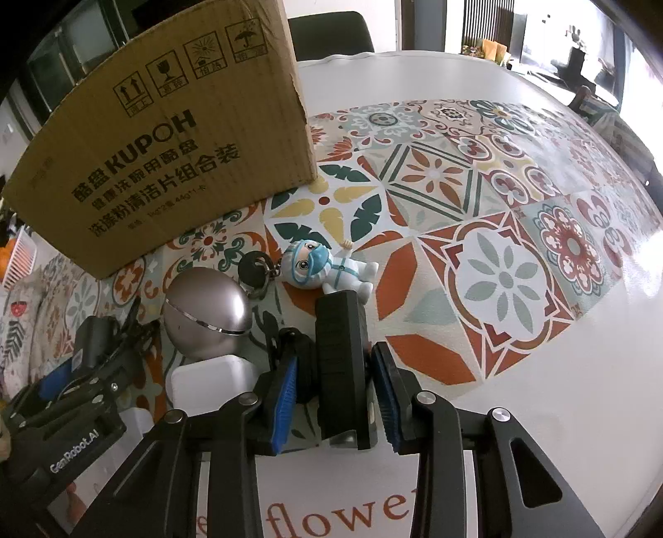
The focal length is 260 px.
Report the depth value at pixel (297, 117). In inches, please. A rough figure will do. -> 5 inches
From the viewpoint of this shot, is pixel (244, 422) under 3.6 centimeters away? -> no
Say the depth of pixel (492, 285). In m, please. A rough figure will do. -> 0.14 meters
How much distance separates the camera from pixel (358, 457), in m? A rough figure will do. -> 0.11 meters
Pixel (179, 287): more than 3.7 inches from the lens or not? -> yes
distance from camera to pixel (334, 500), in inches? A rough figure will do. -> 4 inches
